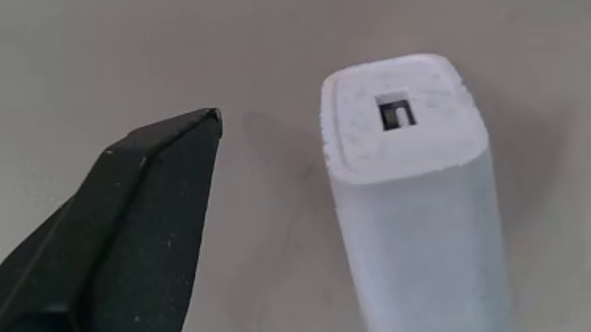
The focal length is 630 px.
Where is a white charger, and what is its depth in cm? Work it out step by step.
Position in the image: (404, 132)
Edge pixels: (347, 250), (498, 220)
Apparent size = √((498 − 347)² + (250 − 220)²) = 154 px
True size ≈ 2.3 cm
Depth = focal length × true size ÷ apparent size = 630 × 2.3 ÷ 154 = 9.4 cm
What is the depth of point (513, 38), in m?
0.116
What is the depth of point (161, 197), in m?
0.077
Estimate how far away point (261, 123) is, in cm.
11.9
